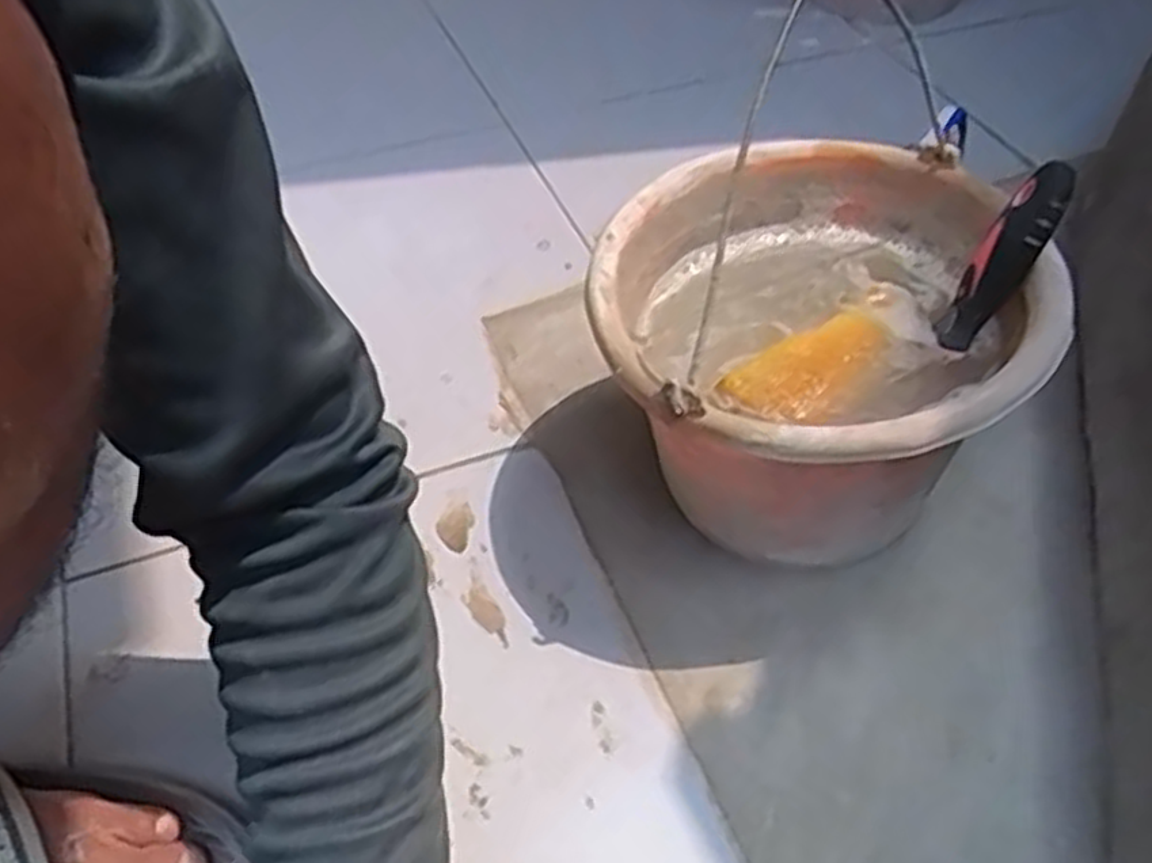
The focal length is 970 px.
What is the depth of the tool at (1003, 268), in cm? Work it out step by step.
Edge pixels: (1066, 162), (946, 350)
Real size across the view: about 11.5 cm
Size in the image = sqrt((1066 - 946)^2 + (350 - 162)^2) = 223 px
Depth = focal length * real size / size in the image = 970 * 11.5 / 223 = 50.0 cm
